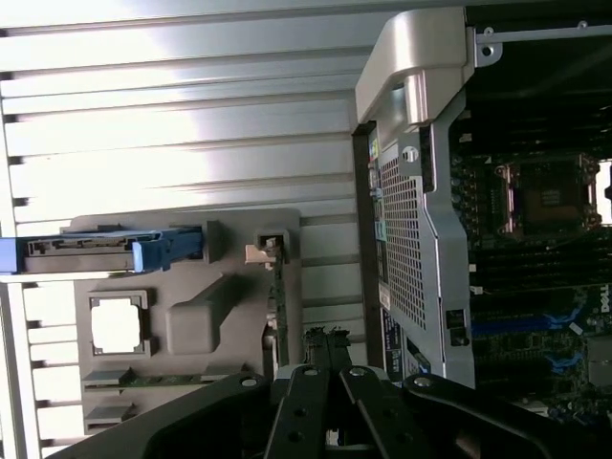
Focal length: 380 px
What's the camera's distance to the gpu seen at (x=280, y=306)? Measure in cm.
about 30.1 cm

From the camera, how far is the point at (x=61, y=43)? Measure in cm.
about 35.5 cm

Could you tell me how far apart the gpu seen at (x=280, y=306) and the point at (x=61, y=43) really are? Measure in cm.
about 32.5 cm

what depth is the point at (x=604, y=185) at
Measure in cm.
about 33.7 cm

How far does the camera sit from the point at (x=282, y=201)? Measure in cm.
about 36.3 cm

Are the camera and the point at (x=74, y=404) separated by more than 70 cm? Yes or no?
no

